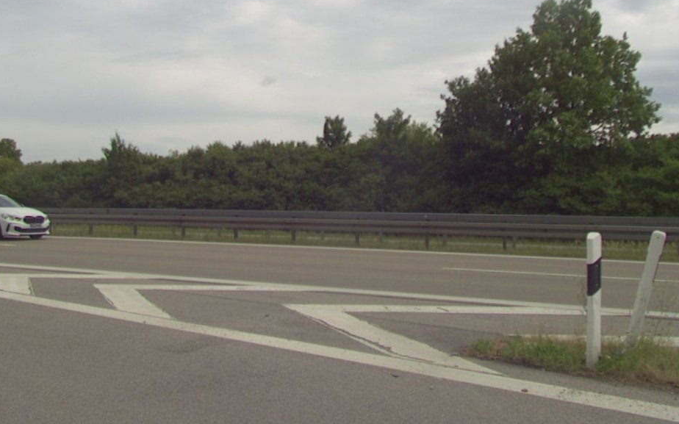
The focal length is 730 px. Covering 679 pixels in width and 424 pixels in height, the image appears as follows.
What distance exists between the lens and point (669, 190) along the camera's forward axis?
35.0 m

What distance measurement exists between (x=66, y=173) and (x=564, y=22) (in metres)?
34.6

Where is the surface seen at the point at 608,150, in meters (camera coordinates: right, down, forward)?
(13.46, -3.07, 38.43)

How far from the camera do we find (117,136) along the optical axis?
49.8 metres

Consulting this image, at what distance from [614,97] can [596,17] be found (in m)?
5.35

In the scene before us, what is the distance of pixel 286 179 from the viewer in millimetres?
43867

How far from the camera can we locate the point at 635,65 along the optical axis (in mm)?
39004

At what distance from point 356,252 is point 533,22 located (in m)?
25.2

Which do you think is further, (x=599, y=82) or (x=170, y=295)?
(x=599, y=82)

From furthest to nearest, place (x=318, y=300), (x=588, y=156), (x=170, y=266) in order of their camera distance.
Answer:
(x=588, y=156), (x=170, y=266), (x=318, y=300)

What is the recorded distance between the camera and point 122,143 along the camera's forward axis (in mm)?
49630

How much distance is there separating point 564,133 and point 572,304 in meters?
29.5

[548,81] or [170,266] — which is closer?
[170,266]

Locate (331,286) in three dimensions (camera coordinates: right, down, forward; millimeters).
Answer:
(-145, 1089, 11155)

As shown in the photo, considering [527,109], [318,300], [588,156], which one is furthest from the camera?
[588,156]

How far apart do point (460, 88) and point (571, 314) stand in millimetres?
32559

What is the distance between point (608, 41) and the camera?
40278 mm

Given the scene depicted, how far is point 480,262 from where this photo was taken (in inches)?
622

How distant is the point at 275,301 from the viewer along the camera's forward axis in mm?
9638

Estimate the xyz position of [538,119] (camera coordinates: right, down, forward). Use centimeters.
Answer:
(987, -453, 3774)

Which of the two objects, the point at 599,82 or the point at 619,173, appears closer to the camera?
the point at 619,173

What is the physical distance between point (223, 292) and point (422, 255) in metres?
8.30

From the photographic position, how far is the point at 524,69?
39.1 metres
